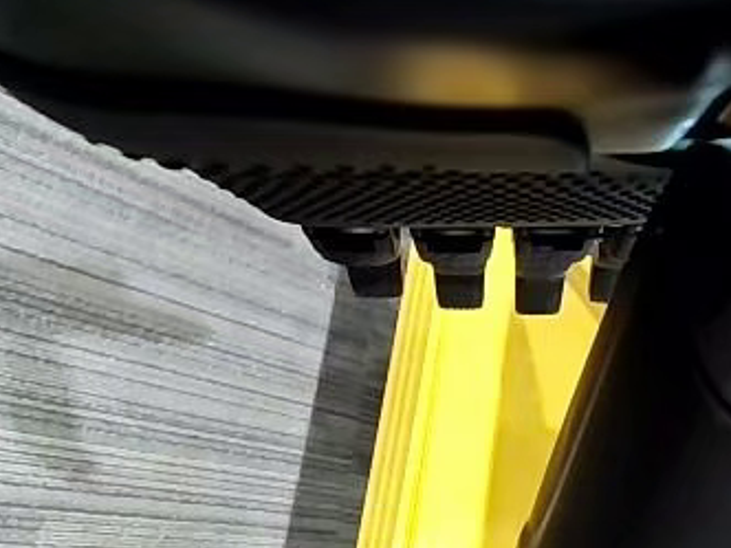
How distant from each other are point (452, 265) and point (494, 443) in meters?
0.428

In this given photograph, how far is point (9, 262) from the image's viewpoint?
570 mm

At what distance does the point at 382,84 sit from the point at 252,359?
0.605 m

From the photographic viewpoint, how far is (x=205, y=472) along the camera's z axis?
60.5 cm

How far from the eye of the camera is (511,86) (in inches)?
1.95

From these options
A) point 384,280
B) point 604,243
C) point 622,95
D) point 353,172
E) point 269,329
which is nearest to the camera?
point 622,95

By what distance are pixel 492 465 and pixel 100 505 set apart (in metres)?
0.311

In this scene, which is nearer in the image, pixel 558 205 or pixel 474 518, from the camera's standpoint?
pixel 558 205

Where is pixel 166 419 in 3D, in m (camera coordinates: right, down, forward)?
(-0.163, 0.124, 0.597)

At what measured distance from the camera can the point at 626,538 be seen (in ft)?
0.182

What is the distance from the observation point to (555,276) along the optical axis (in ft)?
0.458

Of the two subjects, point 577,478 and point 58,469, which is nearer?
point 577,478

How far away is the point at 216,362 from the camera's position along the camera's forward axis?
0.625 meters

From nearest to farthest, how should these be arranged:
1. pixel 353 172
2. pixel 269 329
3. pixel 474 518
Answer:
pixel 353 172, pixel 474 518, pixel 269 329

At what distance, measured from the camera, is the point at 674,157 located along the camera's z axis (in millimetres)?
57

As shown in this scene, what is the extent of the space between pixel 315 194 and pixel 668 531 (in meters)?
0.052

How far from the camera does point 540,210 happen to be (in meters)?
0.079

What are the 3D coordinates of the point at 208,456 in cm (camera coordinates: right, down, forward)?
(-13.4, 16.1, 60.8)

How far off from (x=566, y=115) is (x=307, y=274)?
2.080 feet

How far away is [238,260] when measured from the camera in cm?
64.9

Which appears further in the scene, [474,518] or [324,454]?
[324,454]

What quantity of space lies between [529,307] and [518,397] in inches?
17.24

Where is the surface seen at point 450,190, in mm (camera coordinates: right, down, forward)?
(9, -9, 74)
